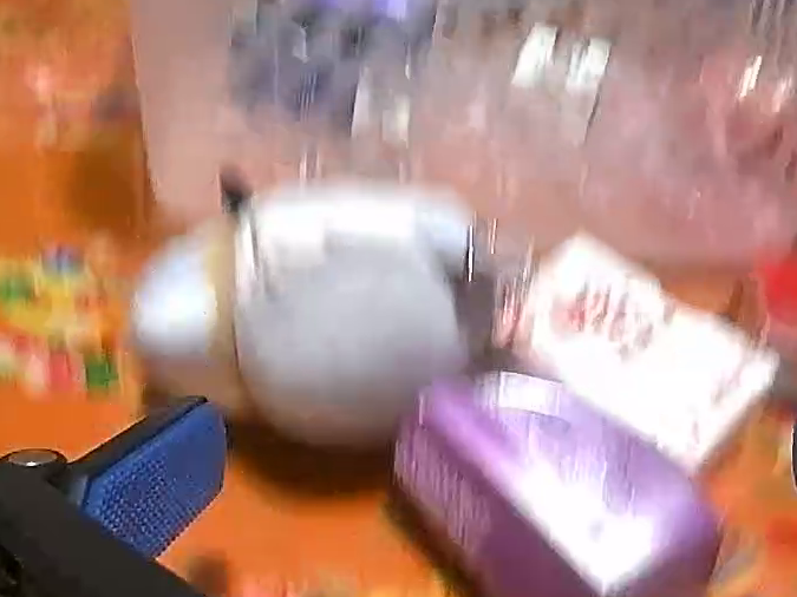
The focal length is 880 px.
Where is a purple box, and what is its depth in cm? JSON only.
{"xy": [589, 540], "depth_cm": 15.8}
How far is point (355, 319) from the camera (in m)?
0.169
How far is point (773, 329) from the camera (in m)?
0.242
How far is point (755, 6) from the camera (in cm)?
24.0
